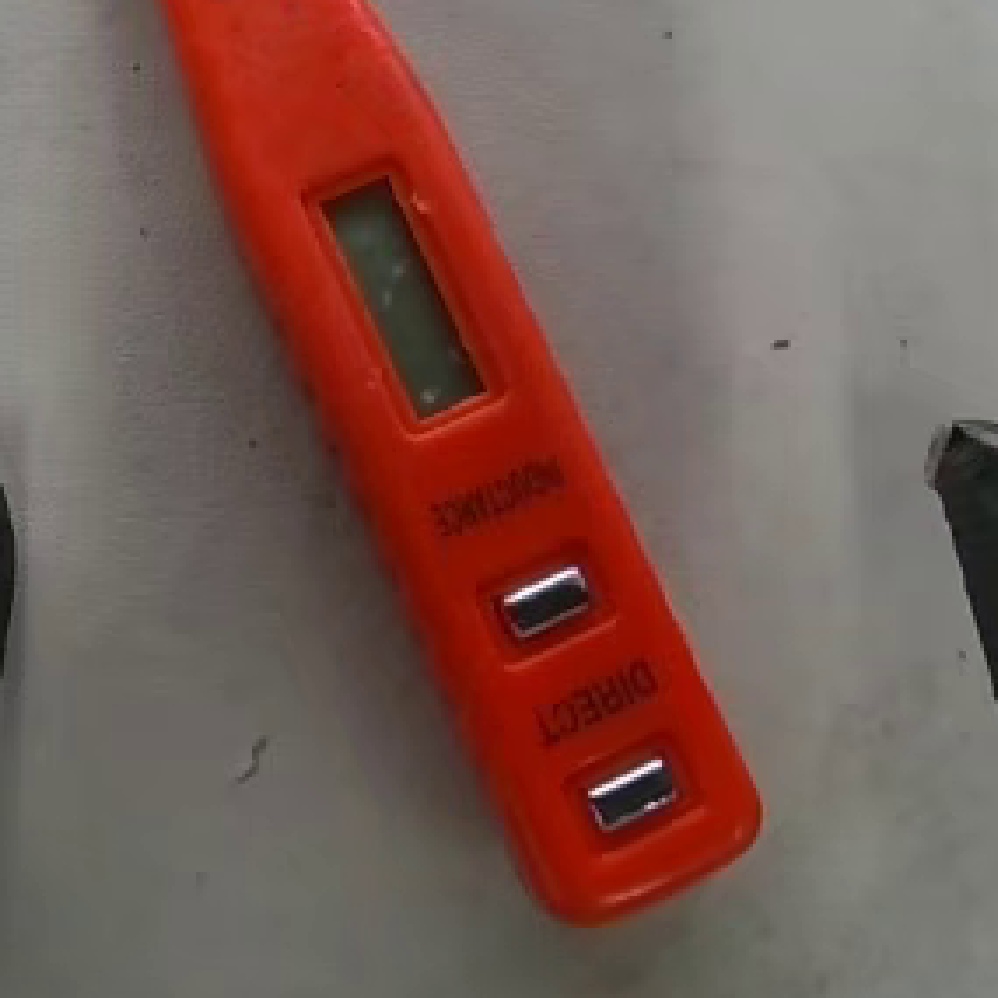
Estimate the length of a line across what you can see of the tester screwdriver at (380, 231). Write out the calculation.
Physical size ≈ 1.6 cm
Endpoints: (261, 286), (475, 189)
Size in pixels = sqrt((475 - 261)^2 + (286 - 189)^2) = 235 px
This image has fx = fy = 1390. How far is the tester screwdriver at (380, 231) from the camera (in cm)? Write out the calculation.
Depth = focal length * physical size / size in pixels = 1390 * 1.6 / 235 = 9.5 cm
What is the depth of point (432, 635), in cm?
9.6
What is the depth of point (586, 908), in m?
0.097
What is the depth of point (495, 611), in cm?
9.5
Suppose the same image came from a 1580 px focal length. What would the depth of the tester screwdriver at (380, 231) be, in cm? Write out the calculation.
Depth = focal length * physical size / size in pixels = 1580 * 1.6 / 235 = 10.8 cm
